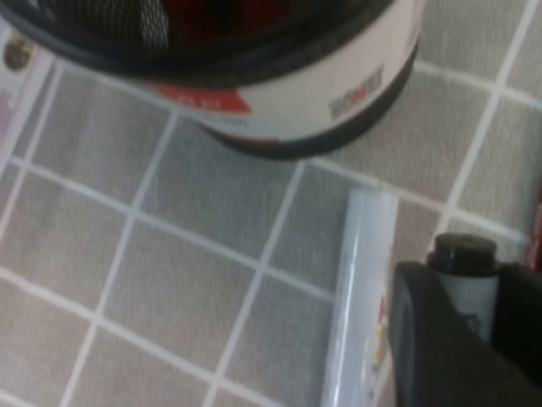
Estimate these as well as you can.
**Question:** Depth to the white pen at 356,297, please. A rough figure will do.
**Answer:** approximately 161 mm

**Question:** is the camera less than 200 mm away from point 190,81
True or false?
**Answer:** true

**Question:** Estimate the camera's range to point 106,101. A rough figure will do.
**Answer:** approximately 198 mm

